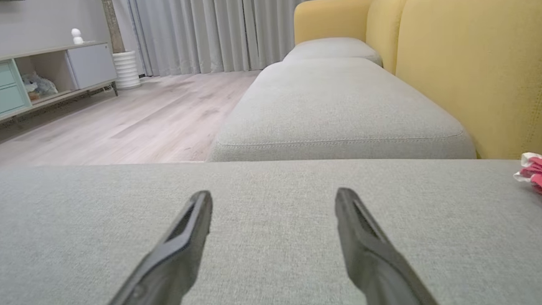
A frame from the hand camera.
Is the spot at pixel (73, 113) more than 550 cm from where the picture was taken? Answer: No.
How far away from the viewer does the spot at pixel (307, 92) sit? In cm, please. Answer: ~86.7 cm.
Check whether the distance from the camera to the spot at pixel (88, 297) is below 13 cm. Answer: No.
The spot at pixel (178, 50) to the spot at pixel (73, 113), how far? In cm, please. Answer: ~166.7 cm.
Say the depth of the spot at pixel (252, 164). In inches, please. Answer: ~18.2 in.
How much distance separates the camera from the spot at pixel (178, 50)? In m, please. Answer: ~3.796 m.
